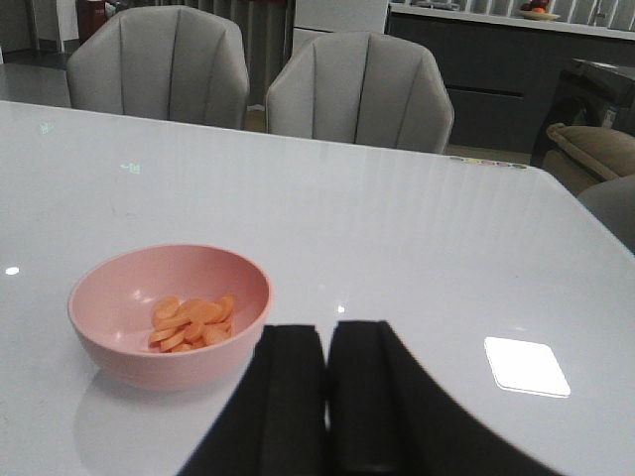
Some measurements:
Seen from the camera, the spot at pixel (549, 331) lies at a depth of 17.5in.
As far as I can tell, the spot at pixel (305, 276) is 19.1in from the camera.
From the viewpoint of this photo, the spot at pixel (427, 75) is 48.1in away.
